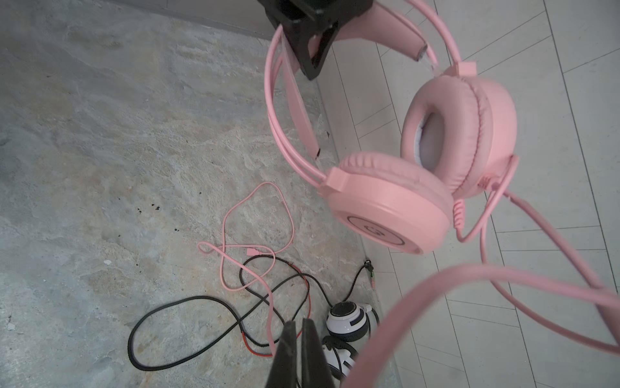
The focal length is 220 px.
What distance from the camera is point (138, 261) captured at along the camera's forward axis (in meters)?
0.358

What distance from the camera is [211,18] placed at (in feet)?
1.801

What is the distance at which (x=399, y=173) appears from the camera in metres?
0.147

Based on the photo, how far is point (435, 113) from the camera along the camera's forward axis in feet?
0.609

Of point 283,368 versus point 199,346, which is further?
point 199,346

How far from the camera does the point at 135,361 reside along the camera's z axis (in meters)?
0.335

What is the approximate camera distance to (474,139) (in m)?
0.158

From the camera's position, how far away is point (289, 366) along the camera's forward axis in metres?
0.068

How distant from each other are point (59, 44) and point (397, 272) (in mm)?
852

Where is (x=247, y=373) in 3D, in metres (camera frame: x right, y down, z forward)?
(-0.100, 0.305, 0.433)

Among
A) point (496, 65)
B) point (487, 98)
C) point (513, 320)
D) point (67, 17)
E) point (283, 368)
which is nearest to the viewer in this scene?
point (283, 368)

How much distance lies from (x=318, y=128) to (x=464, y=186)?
0.534m

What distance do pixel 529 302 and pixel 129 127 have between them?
82.6cm

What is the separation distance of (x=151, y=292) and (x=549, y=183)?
2.331 feet

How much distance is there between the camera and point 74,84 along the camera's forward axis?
1.126 ft

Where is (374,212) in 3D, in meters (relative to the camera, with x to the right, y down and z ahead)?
(0.053, 0.003, 0.152)

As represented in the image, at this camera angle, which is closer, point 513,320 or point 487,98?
point 487,98
